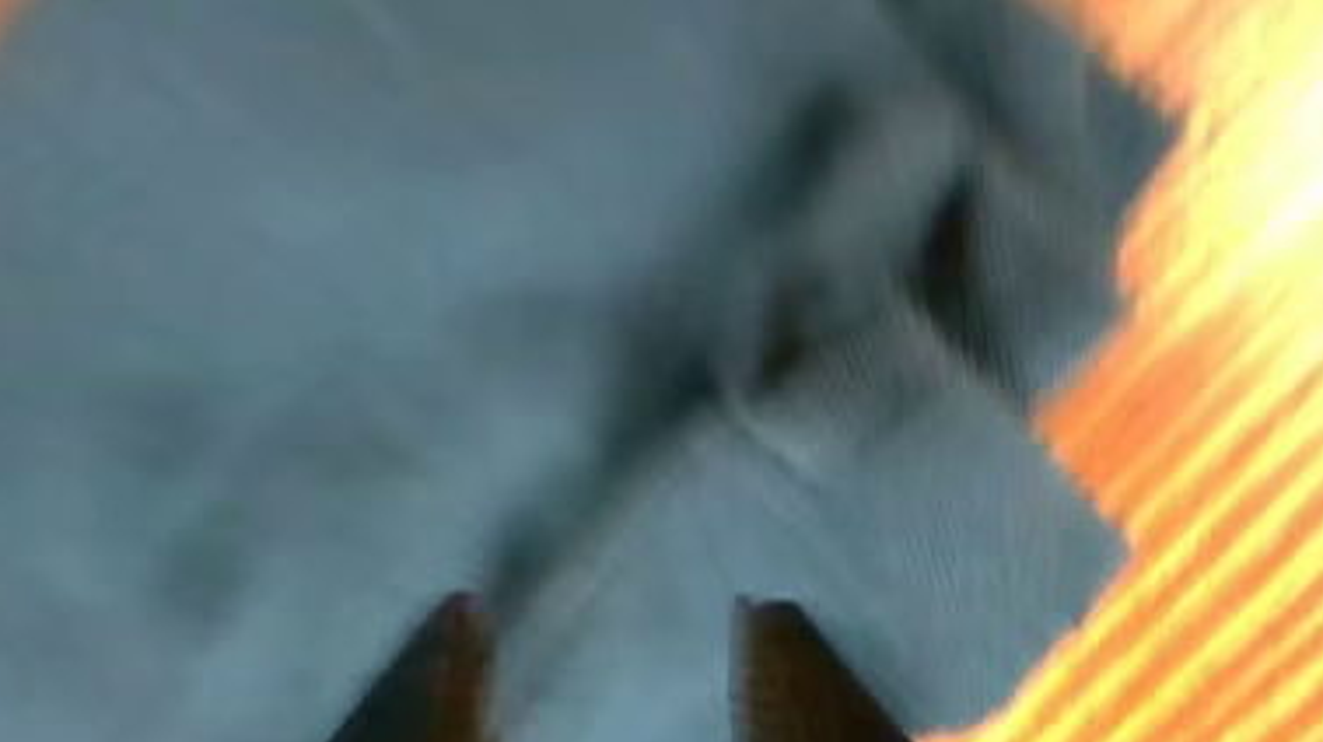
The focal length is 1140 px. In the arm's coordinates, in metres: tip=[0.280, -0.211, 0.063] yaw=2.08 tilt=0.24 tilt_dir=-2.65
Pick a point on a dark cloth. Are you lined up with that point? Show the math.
Dark cloth: pixel (484, 236)
Where the gripper would land: (640, 370)
Offset right in the image ≈ -0.022 m
Offset up in the image ≈ 0.019 m
Image right, in the arm's axes = (cos(yaw), sin(yaw)) = (cos(2.08), sin(2.08)) = (-0.487, 0.873)
Image up, in the arm's axes = (-sin(yaw), cos(yaw)) = (-0.873, -0.487)
Move = offset right · image right + offset up · image up = -0.022 · (-0.487, 0.873) + 0.019 · (-0.873, -0.487) = (-0.006, -0.028) m
Goal = tip + move = (0.280, -0.211) + (-0.006, -0.028) = (0.274, -0.239) m
Length of the move = √((-0.006)² + (-0.028)²) = 0.029 m
Lined up (within 0.02 m)? 0.029 ≥ 0.02, so no
